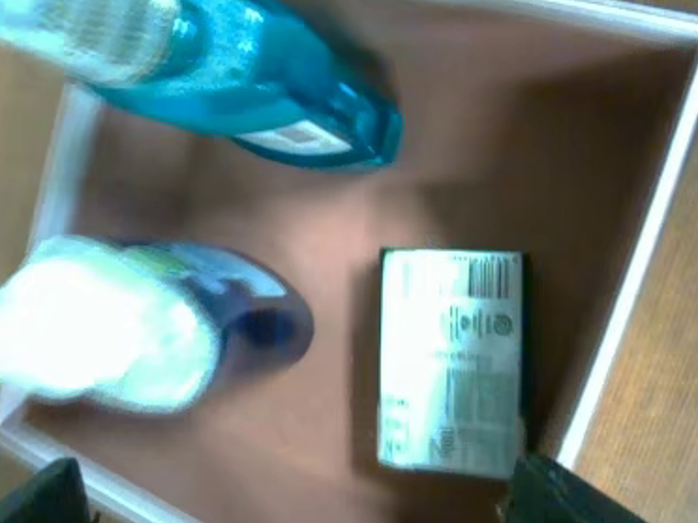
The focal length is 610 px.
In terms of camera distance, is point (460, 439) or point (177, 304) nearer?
point (177, 304)

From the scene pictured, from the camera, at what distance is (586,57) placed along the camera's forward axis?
195 mm

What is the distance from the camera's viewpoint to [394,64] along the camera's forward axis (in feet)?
0.87

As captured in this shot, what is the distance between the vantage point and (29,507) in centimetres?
7.2

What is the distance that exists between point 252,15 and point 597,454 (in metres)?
0.21

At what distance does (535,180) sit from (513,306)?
2.12 inches

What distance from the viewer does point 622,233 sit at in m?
0.22

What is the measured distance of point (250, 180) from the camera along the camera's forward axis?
0.29 metres

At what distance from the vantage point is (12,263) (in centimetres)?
34.4

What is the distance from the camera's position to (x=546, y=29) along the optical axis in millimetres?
177

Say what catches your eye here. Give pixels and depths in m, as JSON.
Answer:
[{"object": "small barcoded pack", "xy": [449, 364], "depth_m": 0.239}, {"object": "blue-and-white bottle", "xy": [136, 317], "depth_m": 0.184}, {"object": "teal mouthwash bottle", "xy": [248, 74], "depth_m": 0.149}, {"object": "container", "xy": [642, 233], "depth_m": 0.160}]

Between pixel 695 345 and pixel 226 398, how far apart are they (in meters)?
0.20

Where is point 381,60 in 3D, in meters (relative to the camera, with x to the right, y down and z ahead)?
(0.014, -0.086, 0.265)

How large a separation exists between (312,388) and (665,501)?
0.489 ft

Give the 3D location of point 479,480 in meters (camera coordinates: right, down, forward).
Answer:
(0.054, 0.092, 0.258)

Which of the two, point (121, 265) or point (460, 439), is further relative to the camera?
point (460, 439)

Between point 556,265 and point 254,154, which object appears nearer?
point 556,265

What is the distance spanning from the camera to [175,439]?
0.28 metres
